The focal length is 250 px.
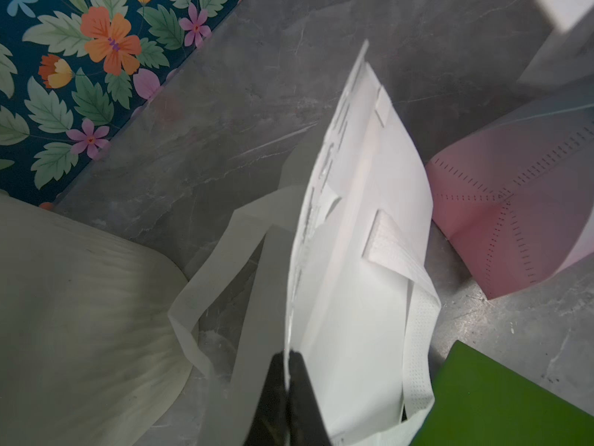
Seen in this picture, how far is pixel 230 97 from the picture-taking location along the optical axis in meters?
0.399

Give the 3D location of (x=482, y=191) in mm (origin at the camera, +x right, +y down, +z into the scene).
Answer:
(171, -27, 233)

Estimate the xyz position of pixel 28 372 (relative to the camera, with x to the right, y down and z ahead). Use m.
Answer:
(-0.144, 0.075, 0.129)

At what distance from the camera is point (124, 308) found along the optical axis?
0.208 meters

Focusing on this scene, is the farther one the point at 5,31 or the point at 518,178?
the point at 5,31

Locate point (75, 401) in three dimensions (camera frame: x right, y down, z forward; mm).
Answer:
(-141, 106, 154)

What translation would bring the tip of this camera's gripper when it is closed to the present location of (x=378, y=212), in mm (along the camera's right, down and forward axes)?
(49, -57, 52)

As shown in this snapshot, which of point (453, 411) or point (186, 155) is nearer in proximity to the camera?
point (453, 411)

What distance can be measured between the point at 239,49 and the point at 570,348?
0.589 metres

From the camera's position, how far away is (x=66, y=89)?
342 mm

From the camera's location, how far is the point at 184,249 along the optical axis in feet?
1.130

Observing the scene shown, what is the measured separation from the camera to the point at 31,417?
5.03 inches

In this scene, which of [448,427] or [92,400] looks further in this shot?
[448,427]

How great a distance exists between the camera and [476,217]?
0.846 feet

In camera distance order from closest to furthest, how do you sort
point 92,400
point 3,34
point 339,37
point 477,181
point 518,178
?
point 92,400 < point 518,178 < point 477,181 < point 3,34 < point 339,37

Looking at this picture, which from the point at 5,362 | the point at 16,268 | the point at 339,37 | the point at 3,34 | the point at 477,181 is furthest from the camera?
the point at 339,37

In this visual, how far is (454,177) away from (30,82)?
0.515m

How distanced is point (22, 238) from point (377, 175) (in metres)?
0.231

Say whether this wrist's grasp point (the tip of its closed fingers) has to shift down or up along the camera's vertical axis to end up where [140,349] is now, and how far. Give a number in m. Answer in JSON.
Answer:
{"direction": "down", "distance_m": 0.052}

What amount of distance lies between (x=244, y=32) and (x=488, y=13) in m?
0.387

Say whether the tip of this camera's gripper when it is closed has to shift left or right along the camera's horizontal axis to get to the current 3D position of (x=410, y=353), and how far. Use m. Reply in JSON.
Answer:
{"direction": "right", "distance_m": 0.082}

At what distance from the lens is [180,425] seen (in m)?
0.294

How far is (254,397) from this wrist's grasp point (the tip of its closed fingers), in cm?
3.8

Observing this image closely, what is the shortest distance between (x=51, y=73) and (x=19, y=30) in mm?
47

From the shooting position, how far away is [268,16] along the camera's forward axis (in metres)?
0.432

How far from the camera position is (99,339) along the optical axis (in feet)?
0.585

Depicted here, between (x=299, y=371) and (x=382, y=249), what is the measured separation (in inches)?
3.28
